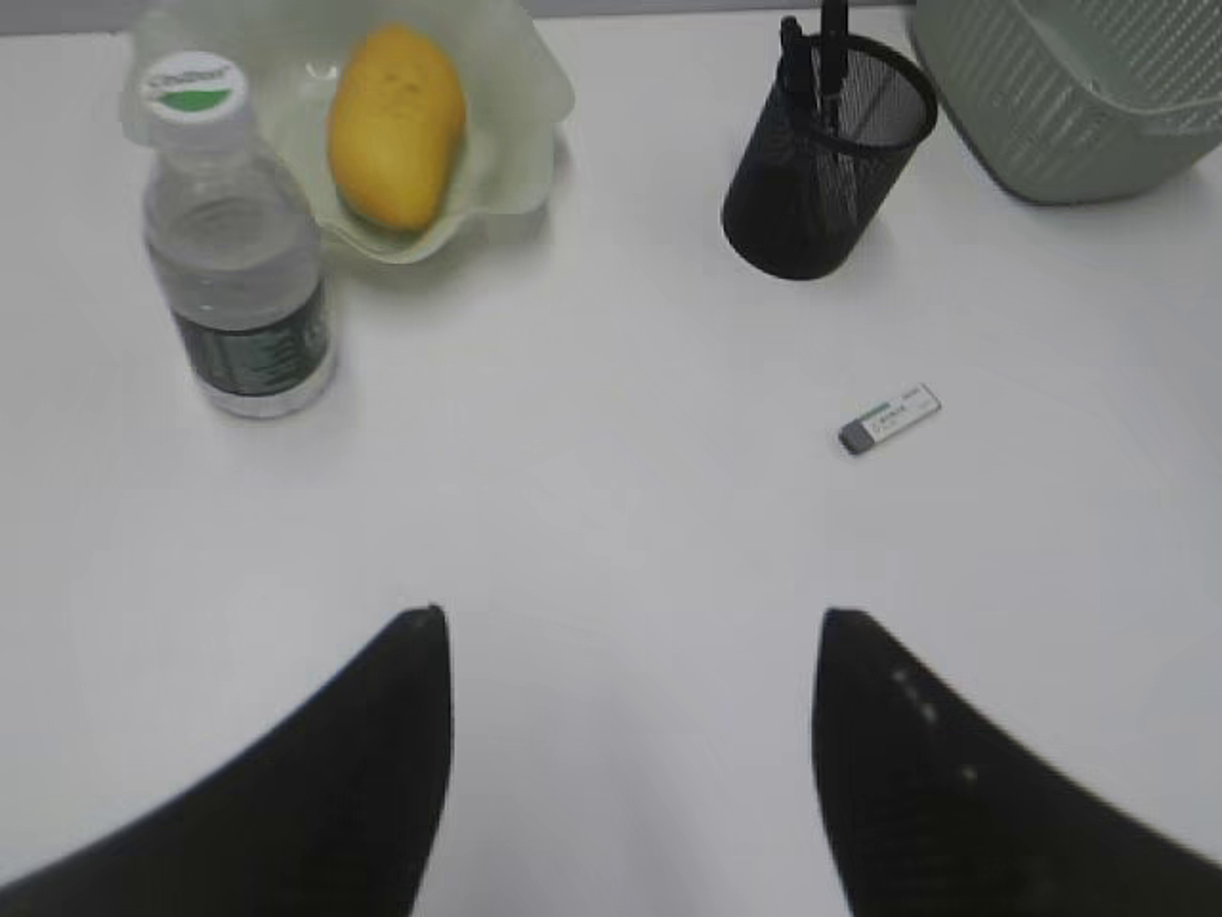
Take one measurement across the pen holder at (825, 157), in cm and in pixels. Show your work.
Physical size ≈ 7.2 cm
Edges: (755, 131), (892, 184)
Size in pixels = √((892 - 755)² + (184 - 131)²) = 147 px
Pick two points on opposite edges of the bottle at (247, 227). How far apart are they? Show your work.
Physical size ≈ 5.6 cm
Edges: (151, 260), (309, 207)
Size in pixels = √((309 - 151)² + (260 - 207)²) = 167 px
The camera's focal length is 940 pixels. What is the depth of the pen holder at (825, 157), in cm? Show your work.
Distance = focal length × physical size / size in pixels = 940 × 7.2 / 147 = 46.0 cm
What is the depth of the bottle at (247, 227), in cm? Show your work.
Distance = focal length × physical size / size in pixels = 940 × 5.6 / 167 = 31.5 cm
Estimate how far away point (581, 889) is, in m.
0.349
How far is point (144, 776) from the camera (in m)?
0.341
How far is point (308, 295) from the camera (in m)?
0.358
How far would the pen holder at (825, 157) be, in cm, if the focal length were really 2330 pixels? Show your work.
Distance = focal length × physical size / size in pixels = 2330 × 7.2 / 147 = 114.1 cm
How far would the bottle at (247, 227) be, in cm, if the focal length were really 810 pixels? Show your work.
Distance = focal length × physical size / size in pixels = 810 × 5.6 / 167 = 27.2 cm
